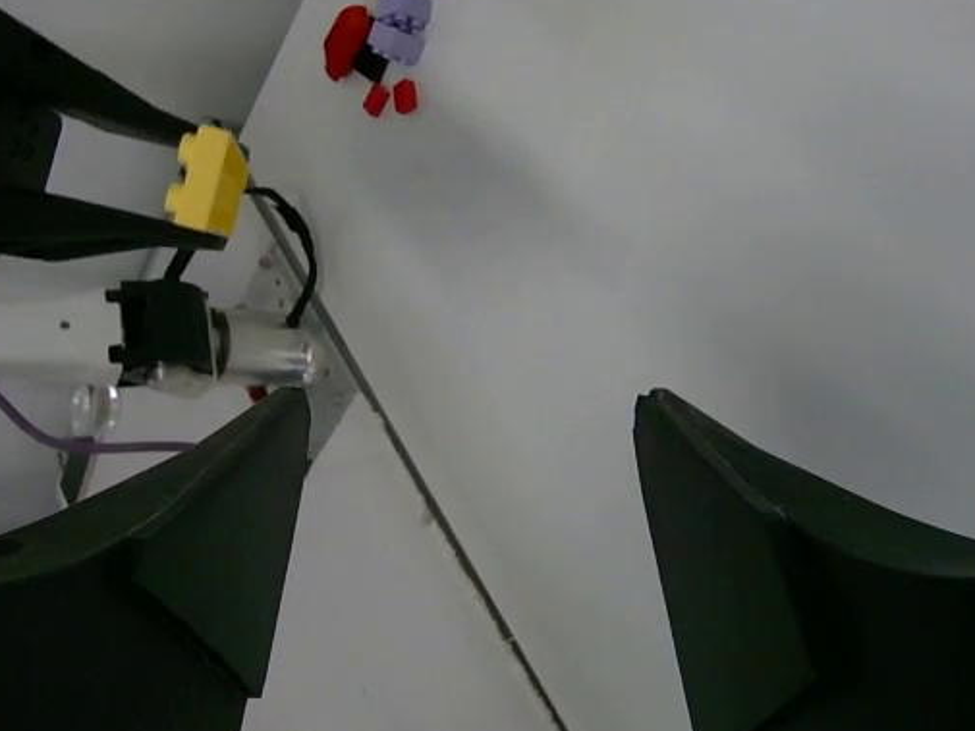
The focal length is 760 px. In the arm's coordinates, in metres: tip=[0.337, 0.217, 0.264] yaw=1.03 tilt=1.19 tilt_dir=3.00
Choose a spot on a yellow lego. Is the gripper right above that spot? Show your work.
Yellow lego: pixel (203, 203)
Where the gripper would land: (899, 409)
Gap right in the image ~ -0.114 m
Gap up in the image ~ 0.063 m
Image right, in the arm's axes = (cos(yaw), sin(yaw)) = (cos(1.03), sin(1.03)) = (0.515, 0.857)
Image up, in the arm's axes = (-sin(yaw), cos(yaw)) = (-0.857, 0.515)
Move = gap right * image right + gap up * image up = -0.114 * (0.515, 0.857) + 0.063 * (-0.857, 0.515) = (-0.113, -0.065) m
New position = tip + move = (0.337, 0.217) + (-0.113, -0.065) = (0.224, 0.152) m
Length of the move = sqrt((-0.113)**2 + (-0.065)**2) = 0.130 m
Lined up (within 0.02 m)? 0.130 >= 0.02, so no
